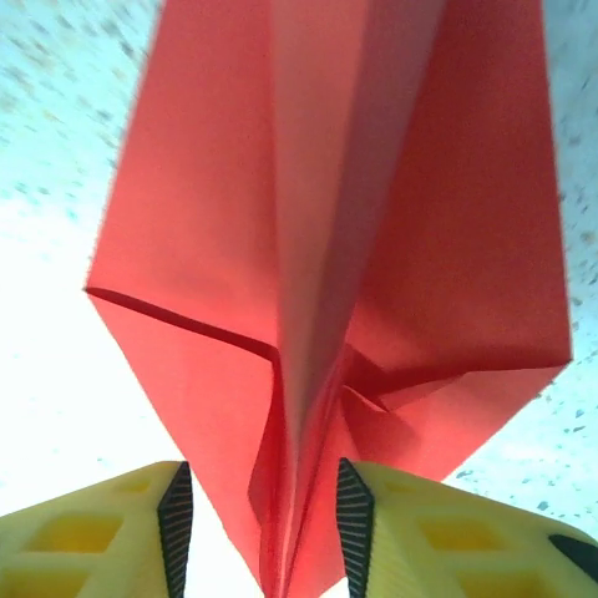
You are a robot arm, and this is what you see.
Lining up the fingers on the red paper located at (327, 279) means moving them 1.5 cm right and 2.6 cm up.
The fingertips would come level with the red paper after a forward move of 3.8 cm.
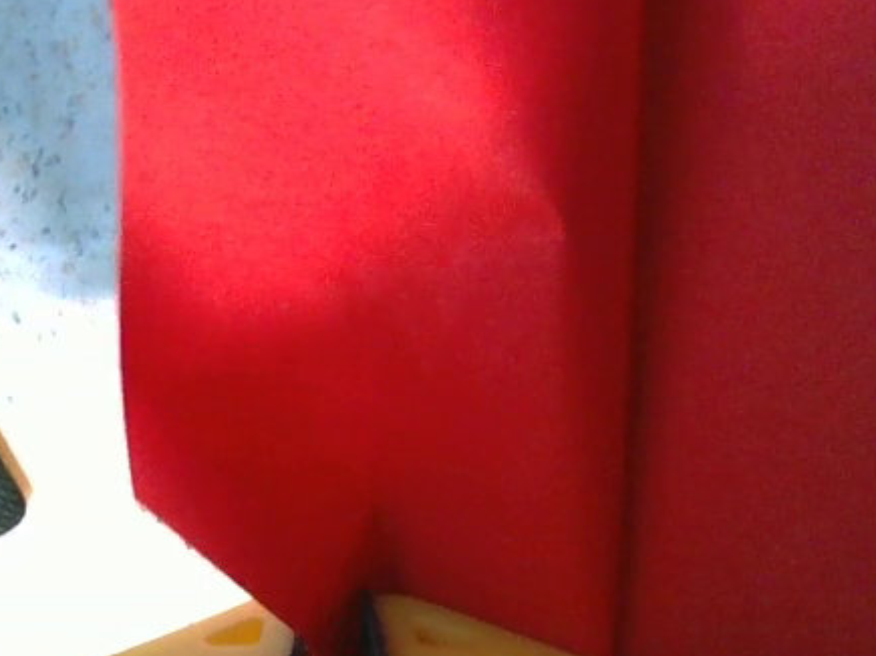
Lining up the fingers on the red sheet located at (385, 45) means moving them 0.3 cm right and 6.5 cm up.
